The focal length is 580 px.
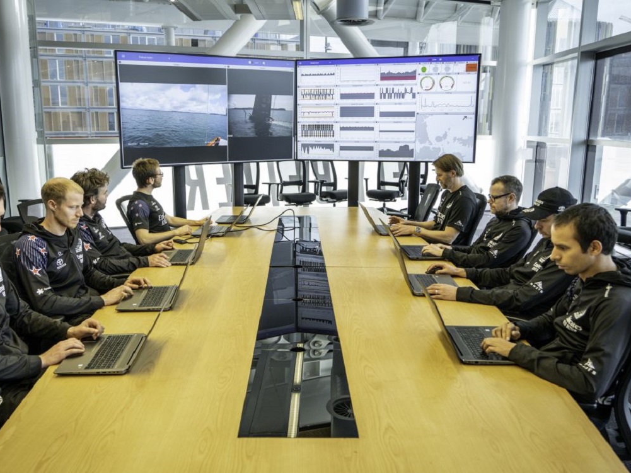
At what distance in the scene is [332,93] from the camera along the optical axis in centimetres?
486

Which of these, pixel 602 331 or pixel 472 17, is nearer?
pixel 602 331

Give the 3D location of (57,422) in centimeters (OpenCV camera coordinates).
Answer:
(-68, 49, 148)

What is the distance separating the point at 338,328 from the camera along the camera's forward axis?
2.17m

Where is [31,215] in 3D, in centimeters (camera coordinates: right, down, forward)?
(-312, -24, 623)

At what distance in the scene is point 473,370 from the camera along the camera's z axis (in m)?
1.84

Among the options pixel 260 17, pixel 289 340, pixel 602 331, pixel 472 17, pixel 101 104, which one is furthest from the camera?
pixel 472 17

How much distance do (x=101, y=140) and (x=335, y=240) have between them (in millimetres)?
4560

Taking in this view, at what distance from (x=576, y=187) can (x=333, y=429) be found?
6.43 meters

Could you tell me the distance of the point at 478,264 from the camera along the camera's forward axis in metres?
3.24

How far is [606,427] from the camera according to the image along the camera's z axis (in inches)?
77.4

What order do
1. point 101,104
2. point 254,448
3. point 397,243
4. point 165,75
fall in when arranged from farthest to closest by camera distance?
point 101,104 → point 165,75 → point 397,243 → point 254,448

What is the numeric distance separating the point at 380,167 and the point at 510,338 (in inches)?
230

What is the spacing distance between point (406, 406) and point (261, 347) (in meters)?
0.59

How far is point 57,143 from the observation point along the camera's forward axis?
7009 mm

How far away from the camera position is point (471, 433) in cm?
148

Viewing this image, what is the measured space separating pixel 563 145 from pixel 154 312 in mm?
6716

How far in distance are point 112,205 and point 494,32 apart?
5.93 m

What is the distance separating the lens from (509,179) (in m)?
3.21

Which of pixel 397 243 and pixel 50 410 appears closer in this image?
pixel 50 410

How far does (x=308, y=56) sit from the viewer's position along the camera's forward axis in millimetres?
7756

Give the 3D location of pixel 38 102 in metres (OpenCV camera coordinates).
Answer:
(-3.36, -1.63, 6.86)

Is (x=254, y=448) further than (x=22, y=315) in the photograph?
No
